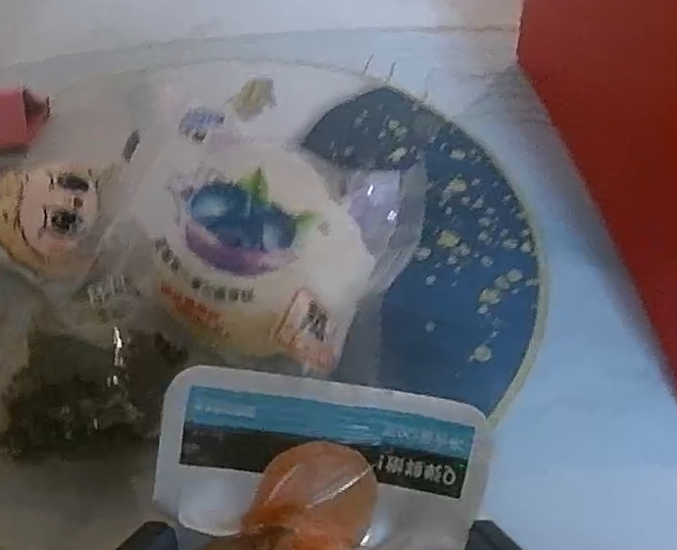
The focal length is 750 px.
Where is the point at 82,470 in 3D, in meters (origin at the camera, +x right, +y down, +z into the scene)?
(-0.073, 0.055, 0.202)

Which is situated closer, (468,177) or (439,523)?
(439,523)

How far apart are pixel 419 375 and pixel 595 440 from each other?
56mm

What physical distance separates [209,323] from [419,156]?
130 mm

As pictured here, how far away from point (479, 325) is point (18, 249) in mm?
151

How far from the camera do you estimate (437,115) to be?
0.320 m

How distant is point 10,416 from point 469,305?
145 millimetres

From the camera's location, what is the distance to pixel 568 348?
0.759ft

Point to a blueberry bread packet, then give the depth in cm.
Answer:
(246, 244), 20.9 cm

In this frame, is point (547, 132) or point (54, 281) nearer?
point (54, 281)

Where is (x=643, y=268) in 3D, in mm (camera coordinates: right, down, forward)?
(102, -4, 241)

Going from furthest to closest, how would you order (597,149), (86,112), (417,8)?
(417,8) → (86,112) → (597,149)

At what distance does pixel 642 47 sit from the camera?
22.7cm

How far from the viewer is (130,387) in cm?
19.8

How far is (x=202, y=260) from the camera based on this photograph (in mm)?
205

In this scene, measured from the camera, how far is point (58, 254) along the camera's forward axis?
0.236 metres

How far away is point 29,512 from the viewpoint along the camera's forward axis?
7.59 inches

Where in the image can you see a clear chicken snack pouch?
[329, 539]

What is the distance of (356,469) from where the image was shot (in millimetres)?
129

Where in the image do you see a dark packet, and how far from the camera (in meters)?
[79, 392], 0.194 meters
